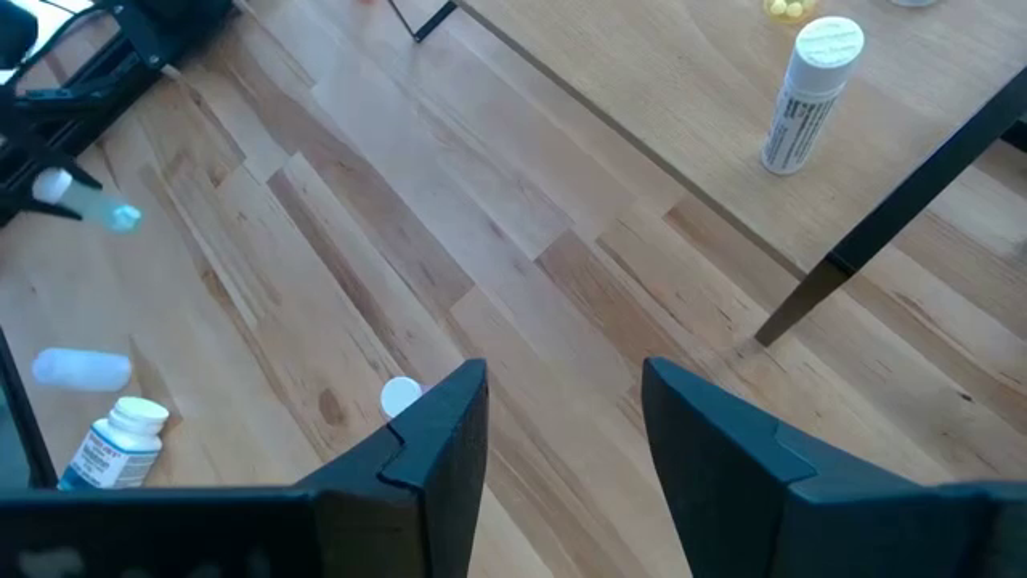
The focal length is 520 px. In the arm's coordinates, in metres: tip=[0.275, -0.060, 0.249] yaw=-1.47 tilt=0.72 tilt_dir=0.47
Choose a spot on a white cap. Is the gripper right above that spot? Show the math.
White cap: at (828, 40)
Going straight down, the gripper lands at: (656, 429)
Offset right in the picture ≈ 0.072 m
Offset up in the picture ≈ 0.104 m
Picture right, in the arm's axes = (cos(yaw), sin(yaw)) = (cos(-1.47), sin(-1.47)) = (0.101, -0.995)
Picture up, in the arm's axes = (-sin(yaw), cos(yaw)) = (0.995, 0.101)
Move = offset right × picture right + offset up × picture up = 0.072 × (0.101, -0.995) + 0.104 × (0.995, 0.101) = (0.111, -0.061) m
Goal = tip + move = (0.275, -0.060) + (0.111, -0.061) = (0.386, -0.121) m
Length of the move = √(0.111² + (-0.061)²) = 0.127 m
Lined up (within 0.02 m)? 0.127 ≥ 0.02, so no
